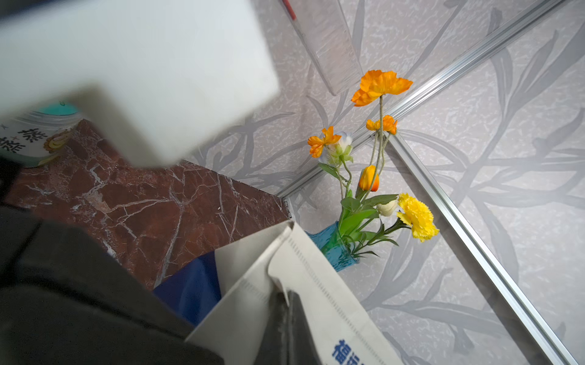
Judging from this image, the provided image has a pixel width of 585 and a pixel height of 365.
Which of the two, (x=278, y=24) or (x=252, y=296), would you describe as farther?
(x=278, y=24)

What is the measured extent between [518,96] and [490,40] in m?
0.15

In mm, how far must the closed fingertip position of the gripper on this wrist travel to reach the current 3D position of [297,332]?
26

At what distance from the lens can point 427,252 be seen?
0.49 metres

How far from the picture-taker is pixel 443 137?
530mm

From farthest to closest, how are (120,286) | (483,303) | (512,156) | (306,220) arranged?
(306,220), (512,156), (483,303), (120,286)

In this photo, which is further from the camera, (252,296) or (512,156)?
(512,156)

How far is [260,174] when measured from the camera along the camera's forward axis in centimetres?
64.4

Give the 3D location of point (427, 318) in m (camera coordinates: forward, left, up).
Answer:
(0.463, -0.321, -0.282)

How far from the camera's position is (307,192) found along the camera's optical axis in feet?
2.34

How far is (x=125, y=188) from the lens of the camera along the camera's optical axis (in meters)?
0.31

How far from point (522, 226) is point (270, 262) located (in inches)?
23.16

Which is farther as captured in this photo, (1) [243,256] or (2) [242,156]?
(2) [242,156]

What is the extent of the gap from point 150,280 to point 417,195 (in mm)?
589

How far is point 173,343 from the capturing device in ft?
0.23

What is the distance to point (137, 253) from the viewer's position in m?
0.28

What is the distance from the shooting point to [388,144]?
0.60 m

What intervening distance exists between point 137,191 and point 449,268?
0.64 meters

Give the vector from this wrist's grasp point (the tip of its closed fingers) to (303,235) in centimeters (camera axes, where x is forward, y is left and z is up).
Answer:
(0.6, -0.8, 2.7)

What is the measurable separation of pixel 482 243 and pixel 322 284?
0.49 m

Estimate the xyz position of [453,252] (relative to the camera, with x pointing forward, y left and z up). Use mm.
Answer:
(467, -381, -145)

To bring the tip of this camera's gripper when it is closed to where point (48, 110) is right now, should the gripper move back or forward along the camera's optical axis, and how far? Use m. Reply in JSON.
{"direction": "forward", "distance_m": 0.108}

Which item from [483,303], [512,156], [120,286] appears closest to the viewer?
[120,286]

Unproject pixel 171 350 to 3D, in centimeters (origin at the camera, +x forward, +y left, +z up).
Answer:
(6.8, 3.8, -5.2)

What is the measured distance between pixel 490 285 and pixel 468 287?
0.04m

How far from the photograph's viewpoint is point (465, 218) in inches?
17.28

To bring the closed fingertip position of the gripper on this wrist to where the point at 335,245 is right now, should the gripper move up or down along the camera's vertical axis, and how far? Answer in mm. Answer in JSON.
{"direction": "down", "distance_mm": 58}
